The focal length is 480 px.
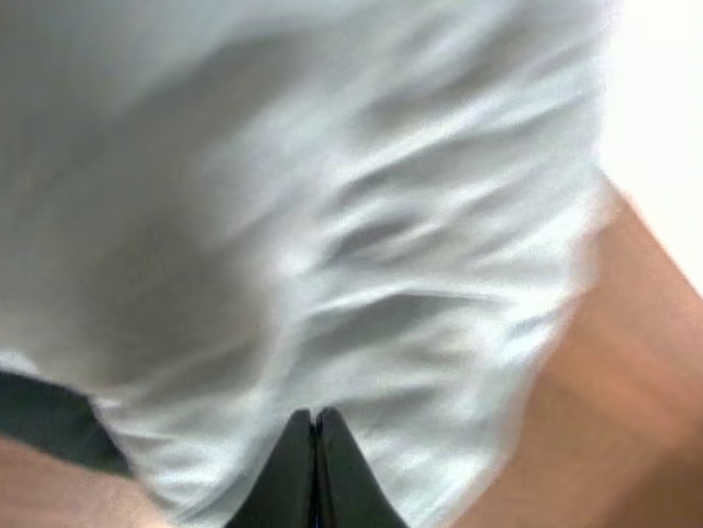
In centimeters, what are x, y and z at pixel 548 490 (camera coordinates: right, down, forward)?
(15.5, 17.9, 38.4)

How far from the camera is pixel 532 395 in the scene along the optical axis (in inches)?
13.75

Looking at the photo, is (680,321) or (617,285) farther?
(680,321)

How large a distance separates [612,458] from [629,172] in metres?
0.260

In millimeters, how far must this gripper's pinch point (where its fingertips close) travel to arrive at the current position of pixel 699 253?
430

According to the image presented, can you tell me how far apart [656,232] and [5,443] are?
460 millimetres

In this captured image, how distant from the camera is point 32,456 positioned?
0.169 metres

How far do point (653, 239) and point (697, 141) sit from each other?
14.8 cm

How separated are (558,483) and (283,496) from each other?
0.401 m

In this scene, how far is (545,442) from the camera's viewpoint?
1.213 feet

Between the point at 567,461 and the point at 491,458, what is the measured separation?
4.03 inches

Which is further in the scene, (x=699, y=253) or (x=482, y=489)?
(x=699, y=253)

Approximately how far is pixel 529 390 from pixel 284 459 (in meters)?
0.313

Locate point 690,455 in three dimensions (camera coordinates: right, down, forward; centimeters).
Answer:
(37.4, 21.1, 54.5)

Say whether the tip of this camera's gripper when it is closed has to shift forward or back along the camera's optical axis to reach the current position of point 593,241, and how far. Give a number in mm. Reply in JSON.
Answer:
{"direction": "forward", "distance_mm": 265}

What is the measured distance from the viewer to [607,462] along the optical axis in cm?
43.4

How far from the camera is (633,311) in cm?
41.3

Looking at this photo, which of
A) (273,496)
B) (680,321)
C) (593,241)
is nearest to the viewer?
(273,496)

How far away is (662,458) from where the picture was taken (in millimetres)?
502

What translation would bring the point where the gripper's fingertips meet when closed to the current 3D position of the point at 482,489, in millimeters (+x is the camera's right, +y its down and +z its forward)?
(97, 121, 238)

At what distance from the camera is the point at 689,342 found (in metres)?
0.491

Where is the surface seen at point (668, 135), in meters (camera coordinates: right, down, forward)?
(0.186, -0.075, 0.290)

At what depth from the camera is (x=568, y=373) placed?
37.1 centimetres

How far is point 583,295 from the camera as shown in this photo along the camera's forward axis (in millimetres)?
365

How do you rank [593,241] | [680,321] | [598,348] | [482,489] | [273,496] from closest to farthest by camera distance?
[273,496] < [482,489] < [593,241] < [598,348] < [680,321]

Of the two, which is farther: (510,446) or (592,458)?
(592,458)

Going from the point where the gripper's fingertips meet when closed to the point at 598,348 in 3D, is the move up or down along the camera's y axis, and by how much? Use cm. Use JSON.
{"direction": "down", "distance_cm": 3.3}
